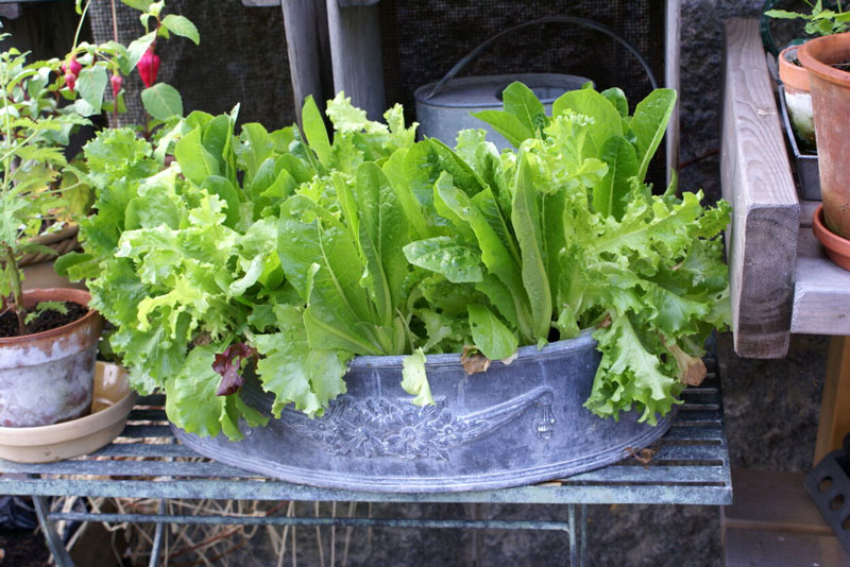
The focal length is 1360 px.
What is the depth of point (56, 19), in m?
1.887
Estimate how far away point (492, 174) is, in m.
1.202
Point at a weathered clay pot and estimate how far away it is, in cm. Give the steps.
Location: (797, 96)
Edges: (786, 48), (809, 148)
Apparent span = √((809 - 786)² + (148 - 48)²) = 103 px
Physical span ≈ 9.8 cm
Distance from the camera = focal length · physical span / apparent span = 1360 · 9.8 / 103 = 129.4 cm
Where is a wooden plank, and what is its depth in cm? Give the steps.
Location: (755, 198)
Edges: (743, 19), (768, 357)
Apparent span = √((768 - 743)² + (357 - 19)²) = 339 px
Physical span ≈ 28.8 cm
Distance from the camera = focal length · physical span / apparent span = 1360 · 28.8 / 339 = 115.5 cm
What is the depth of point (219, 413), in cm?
127.1
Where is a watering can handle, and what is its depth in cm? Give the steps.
Location: (536, 22)
Edges: (434, 86), (633, 46)
Apparent span = √((633 - 434)² + (86 - 46)²) = 203 px
Physical span ≈ 24.7 cm
Distance from the camera = focal length · physical span / apparent span = 1360 · 24.7 / 203 = 165.5 cm
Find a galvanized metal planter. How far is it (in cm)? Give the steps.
Location: (448, 430)
Edges: (185, 443), (669, 417)
Apparent span = √((669 - 185)² + (443 - 417)²) = 485 px
Physical span ≈ 44.6 cm
Distance from the camera = focal length · physical span / apparent span = 1360 · 44.6 / 485 = 125.1 cm
